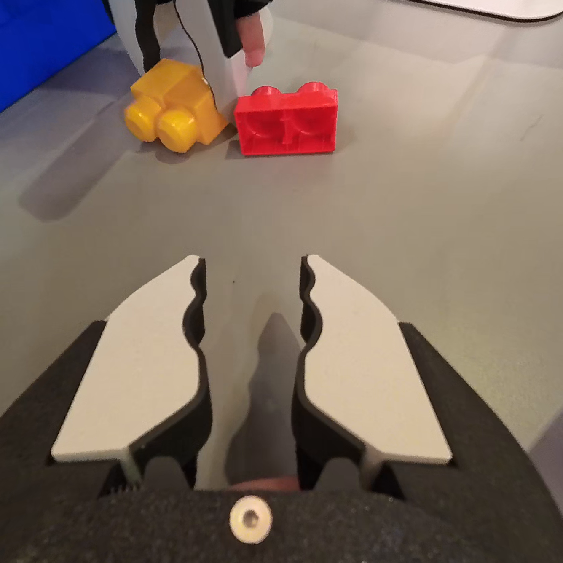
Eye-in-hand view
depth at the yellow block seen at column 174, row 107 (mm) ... 230
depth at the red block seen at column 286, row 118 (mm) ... 215
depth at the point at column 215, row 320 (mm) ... 182
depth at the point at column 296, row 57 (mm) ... 288
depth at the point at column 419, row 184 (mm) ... 214
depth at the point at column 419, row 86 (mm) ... 257
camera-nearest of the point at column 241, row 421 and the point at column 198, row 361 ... point at column 198, row 361
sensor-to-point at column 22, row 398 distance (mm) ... 66
